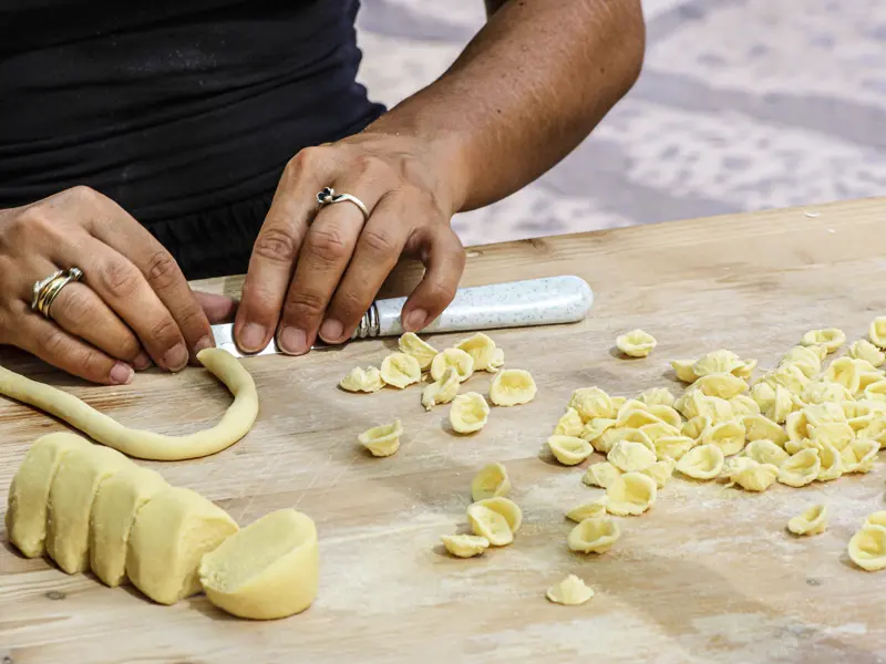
Euclidean distance the sliced dough piece at column 78, row 504 to pixel column 141, row 377 ... 15.5 centimeters.
depth difference (pixel column 321, row 34 farther than the sliced dough piece at column 78, row 504) ... 35.1 centimeters.
the kitchen knife depth value ... 89.4 centimeters.
pixel column 720, row 408 depth value ... 79.8 centimeters.
pixel column 311, row 222 depth from viewpoint ... 88.5 centimeters.
pixel column 141, row 377 camera range ... 86.4 centimeters.
